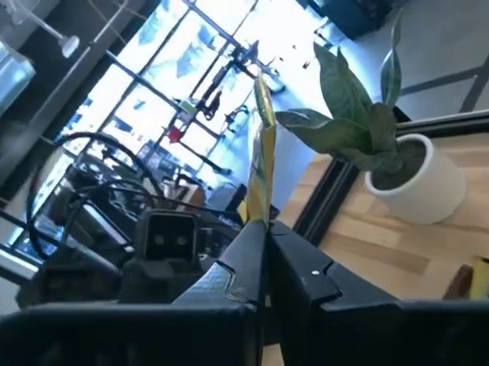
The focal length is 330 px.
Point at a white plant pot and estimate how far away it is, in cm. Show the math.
Pixel: (423, 201)
Opposite edges: (391, 211), (445, 154)
Apparent size = √((445 − 391)² + (211 − 154)²) = 79 px
Physical size ≈ 9.3 cm
Depth = focal length × physical size / apparent size = 330 × 9.3 / 79 = 38.8 cm
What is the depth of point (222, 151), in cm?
431.0
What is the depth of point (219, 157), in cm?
430.9
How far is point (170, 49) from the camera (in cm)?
399.7
